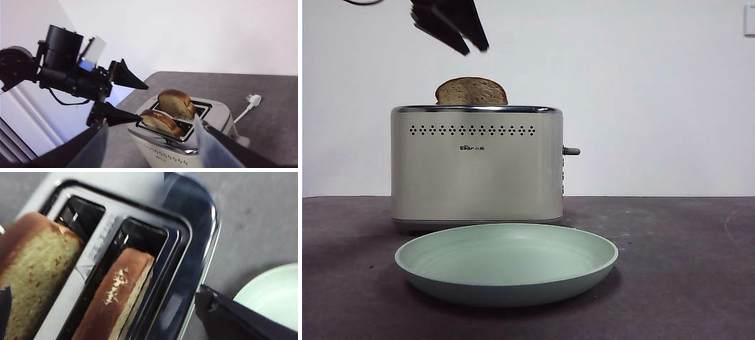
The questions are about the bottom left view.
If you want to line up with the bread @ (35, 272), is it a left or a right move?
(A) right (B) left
B
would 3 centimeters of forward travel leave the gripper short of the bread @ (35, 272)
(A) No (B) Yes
B
